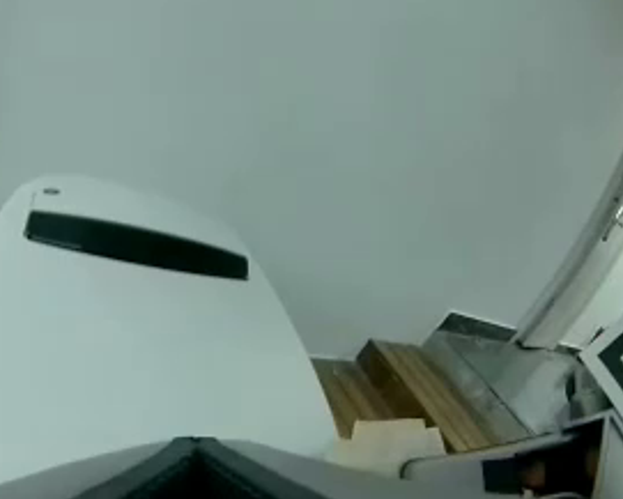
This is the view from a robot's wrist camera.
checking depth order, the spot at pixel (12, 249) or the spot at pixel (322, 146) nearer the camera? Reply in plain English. Should be the spot at pixel (12, 249).
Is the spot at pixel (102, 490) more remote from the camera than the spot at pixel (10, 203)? No
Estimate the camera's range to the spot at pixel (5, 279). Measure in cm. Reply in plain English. It's 23.5 cm away.
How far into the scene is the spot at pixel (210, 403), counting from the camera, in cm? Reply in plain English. 28.8 cm from the camera.
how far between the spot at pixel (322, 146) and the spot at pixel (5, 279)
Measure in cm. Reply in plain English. Roughly 69.2 cm in a straight line.
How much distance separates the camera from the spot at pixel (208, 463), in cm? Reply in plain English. It's roughly 8.8 cm from the lens.
